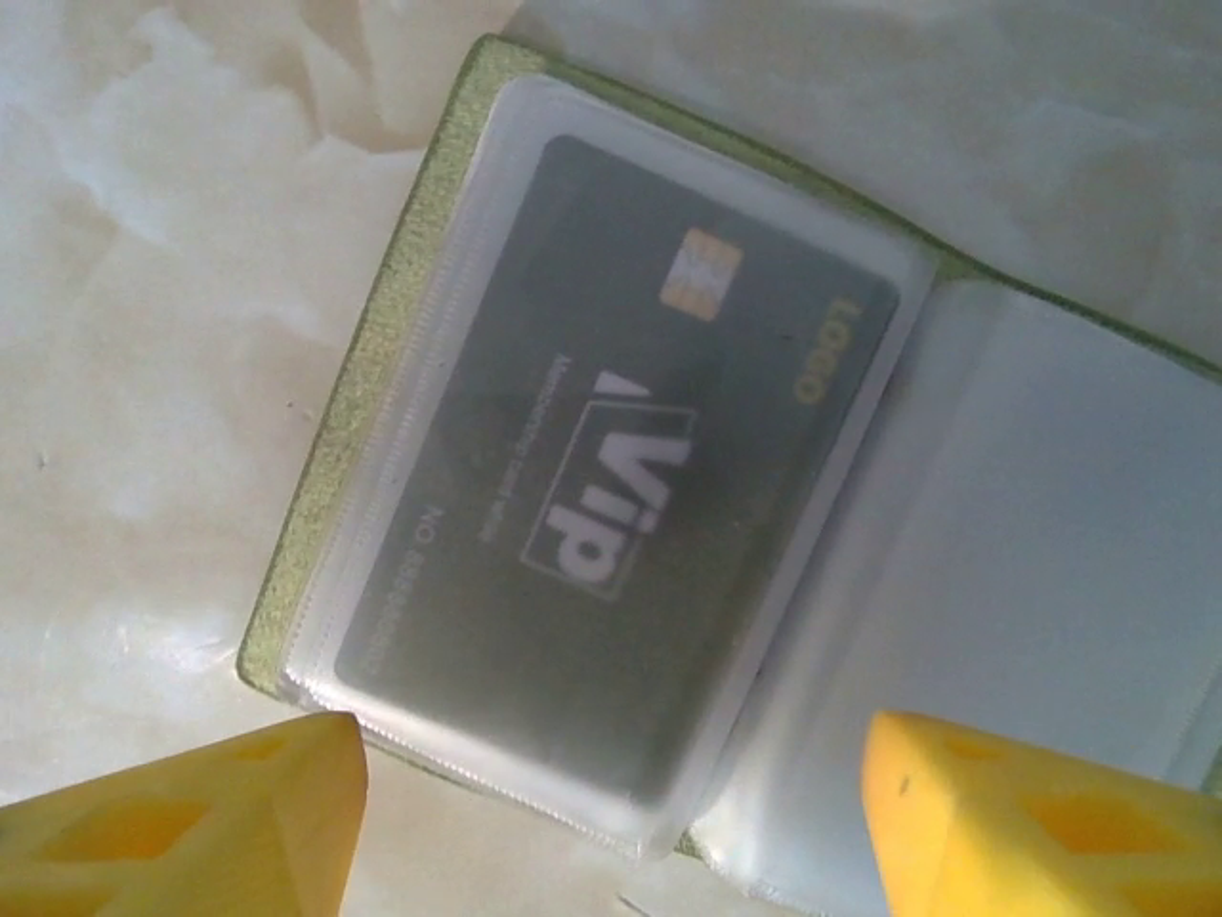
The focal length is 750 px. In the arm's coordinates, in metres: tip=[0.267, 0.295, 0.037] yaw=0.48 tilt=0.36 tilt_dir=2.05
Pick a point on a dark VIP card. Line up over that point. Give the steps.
Dark VIP card: at (663, 362)
Going straight down, the gripper lands at: (615, 693)
Gap right in the picture: about 0.008 m
Gap up in the picture: about 0.049 m
Picture right, in the arm's axes = (cos(yaw), sin(yaw)) = (cos(0.48), sin(0.48)) = (0.887, 0.462)
Picture up, in the arm's axes = (-sin(yaw), cos(yaw)) = (-0.462, 0.887)
Move = gap right * picture right + gap up * picture up = 0.008 * (0.887, 0.462) + 0.049 * (-0.462, 0.887) = (-0.016, 0.047) m
New position = tip + move = (0.267, 0.295) + (-0.016, 0.047) = (0.251, 0.342) m
Length of the move = sqrt((-0.016)^2 + 0.047^2) = 0.050 m
Lined up before the move (within 0.02 m)? 0.050 >= 0.02, so no
